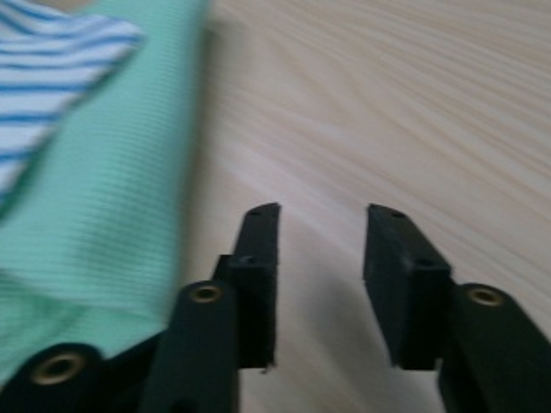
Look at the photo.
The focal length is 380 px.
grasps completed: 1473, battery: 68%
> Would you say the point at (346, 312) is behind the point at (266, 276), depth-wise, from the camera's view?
Yes
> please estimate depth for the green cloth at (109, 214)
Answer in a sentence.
From the look of it, the green cloth at (109, 214) is 4.9 inches from the camera.
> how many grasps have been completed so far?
1473 grasps
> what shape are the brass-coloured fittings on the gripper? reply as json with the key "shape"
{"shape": "round"}
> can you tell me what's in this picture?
a black two-fingered gripper is over a pale wood-grain surface, with a mint green cloth and a blue and white striped cloth on the left.
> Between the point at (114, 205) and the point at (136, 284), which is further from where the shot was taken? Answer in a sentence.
In this photo, of the point at (136, 284) and the point at (114, 205), the more distant one is the point at (114, 205).
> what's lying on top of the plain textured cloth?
a striped cloth
